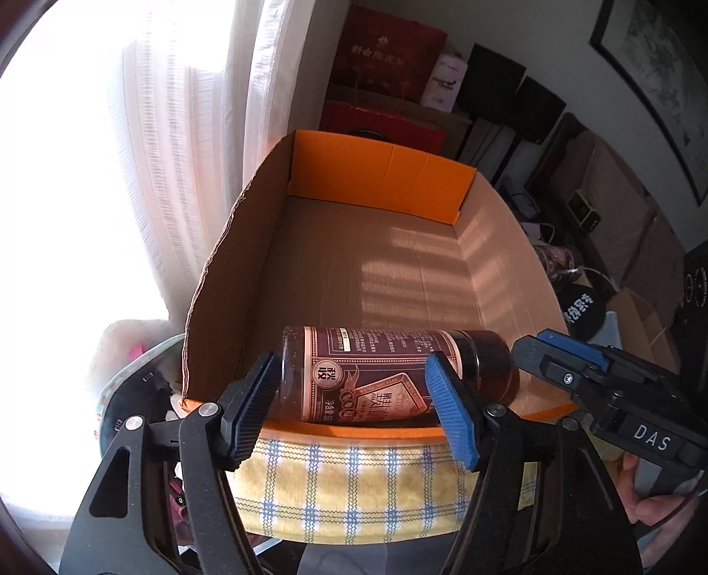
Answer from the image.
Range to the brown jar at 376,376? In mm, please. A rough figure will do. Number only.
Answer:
143
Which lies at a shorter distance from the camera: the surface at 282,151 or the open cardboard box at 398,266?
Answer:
surface at 282,151
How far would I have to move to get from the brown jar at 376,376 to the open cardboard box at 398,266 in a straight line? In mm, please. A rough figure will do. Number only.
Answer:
169
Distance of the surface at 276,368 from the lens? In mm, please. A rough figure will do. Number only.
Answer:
106
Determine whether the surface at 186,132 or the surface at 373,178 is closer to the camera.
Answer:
surface at 186,132
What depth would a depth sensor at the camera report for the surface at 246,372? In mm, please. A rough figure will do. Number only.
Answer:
189
